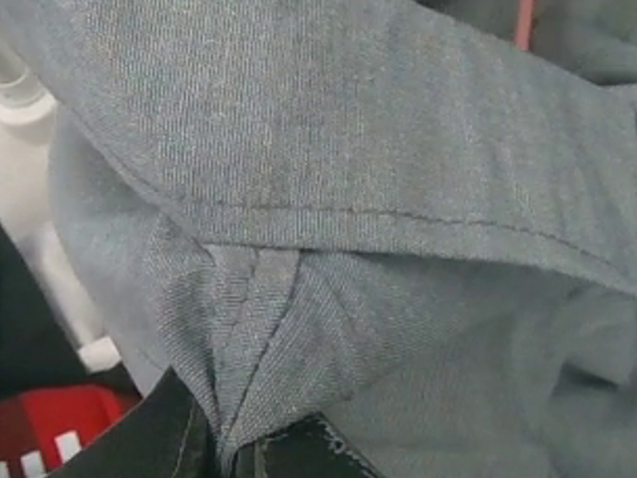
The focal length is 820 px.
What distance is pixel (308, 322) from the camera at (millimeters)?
102

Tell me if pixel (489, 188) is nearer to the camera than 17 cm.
Yes.

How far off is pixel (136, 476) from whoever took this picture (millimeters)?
81

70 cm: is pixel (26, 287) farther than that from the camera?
No.

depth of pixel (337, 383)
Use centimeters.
10.6

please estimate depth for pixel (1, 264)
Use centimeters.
35.1

